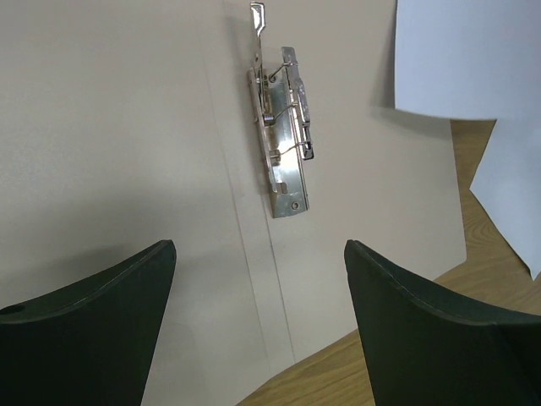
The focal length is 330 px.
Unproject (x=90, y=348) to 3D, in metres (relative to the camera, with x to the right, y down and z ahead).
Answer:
(-0.046, 0.035, 0.082)

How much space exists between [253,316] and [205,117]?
0.424 ft

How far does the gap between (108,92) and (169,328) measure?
0.132m

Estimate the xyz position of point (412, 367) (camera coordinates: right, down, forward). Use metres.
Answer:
(0.034, 0.039, 0.080)

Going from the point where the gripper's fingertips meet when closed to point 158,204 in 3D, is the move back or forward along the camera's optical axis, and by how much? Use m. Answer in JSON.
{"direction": "forward", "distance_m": 0.034}

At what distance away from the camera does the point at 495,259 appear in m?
0.393

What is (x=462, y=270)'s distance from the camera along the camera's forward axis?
0.353m

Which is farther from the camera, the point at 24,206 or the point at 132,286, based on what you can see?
the point at 24,206

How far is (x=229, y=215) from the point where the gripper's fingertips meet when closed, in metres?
0.062

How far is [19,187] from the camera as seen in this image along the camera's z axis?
15.0 centimetres

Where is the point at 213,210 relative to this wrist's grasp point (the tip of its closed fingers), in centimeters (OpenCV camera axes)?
(-2.9, -1.7, 5.1)

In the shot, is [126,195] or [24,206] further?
[126,195]

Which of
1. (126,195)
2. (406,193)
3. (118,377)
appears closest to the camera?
(118,377)

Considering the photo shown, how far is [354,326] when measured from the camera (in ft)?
0.866

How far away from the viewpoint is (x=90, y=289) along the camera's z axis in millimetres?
89

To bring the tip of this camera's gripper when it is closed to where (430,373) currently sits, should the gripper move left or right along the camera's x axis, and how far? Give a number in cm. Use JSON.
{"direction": "right", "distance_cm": 4.1}

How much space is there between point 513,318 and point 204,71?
0.190 m

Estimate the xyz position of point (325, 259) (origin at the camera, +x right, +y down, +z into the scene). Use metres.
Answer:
(0.040, 0.039, 0.247)

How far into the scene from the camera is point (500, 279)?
39.8cm

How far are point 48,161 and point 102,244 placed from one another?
1.84 inches

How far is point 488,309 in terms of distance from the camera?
74mm

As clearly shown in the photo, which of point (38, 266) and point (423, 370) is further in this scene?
point (38, 266)

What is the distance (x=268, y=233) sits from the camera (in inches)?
8.70

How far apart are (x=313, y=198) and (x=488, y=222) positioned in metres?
0.263

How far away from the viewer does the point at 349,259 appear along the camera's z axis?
0.146 m

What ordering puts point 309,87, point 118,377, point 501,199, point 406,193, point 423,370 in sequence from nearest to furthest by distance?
point 423,370 < point 118,377 < point 309,87 < point 406,193 < point 501,199

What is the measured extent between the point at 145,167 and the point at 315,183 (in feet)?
0.388
